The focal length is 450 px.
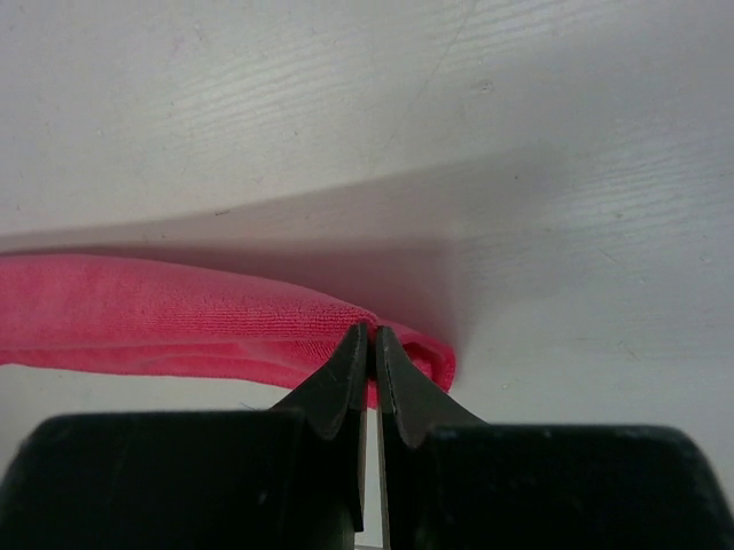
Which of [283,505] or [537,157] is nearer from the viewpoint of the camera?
[283,505]

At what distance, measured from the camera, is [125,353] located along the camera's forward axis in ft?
0.887

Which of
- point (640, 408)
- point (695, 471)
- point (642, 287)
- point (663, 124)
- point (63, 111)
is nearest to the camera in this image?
point (695, 471)

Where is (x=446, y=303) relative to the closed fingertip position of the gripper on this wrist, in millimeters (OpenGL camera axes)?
(37, 7, -81)

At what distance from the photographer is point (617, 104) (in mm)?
170

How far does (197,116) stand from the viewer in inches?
8.87

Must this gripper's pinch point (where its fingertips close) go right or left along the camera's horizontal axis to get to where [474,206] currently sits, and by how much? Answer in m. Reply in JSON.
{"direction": "right", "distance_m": 0.046}

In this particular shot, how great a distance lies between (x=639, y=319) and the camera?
203 millimetres

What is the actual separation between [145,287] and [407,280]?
139 mm

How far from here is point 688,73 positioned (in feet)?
0.522

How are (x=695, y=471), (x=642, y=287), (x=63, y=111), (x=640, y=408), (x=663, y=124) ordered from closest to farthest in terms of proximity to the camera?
1. (x=695, y=471)
2. (x=663, y=124)
3. (x=642, y=287)
4. (x=640, y=408)
5. (x=63, y=111)

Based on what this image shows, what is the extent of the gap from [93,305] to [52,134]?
0.338 ft

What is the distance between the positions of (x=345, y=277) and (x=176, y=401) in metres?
0.188

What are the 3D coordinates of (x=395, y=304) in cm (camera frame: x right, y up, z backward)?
(1.0, -1.2, -24.0)

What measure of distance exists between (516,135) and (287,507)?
180 mm

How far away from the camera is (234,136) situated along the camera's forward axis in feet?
0.736

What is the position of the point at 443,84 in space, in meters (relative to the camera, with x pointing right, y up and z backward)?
(0.028, 0.082, -0.185)

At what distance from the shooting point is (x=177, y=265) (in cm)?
25.3

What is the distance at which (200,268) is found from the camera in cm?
24.4

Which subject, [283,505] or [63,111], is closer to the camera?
[283,505]

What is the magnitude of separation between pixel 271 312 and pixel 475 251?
98 millimetres

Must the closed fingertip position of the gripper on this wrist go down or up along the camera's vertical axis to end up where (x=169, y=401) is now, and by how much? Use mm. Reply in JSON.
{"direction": "down", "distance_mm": 72}

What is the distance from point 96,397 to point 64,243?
0.141 m

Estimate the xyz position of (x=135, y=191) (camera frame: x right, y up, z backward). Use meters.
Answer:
(-0.139, 0.052, -0.259)

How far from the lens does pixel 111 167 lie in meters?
0.256

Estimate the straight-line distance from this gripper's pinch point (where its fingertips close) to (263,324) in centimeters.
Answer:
6.6

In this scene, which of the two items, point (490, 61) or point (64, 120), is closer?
point (490, 61)
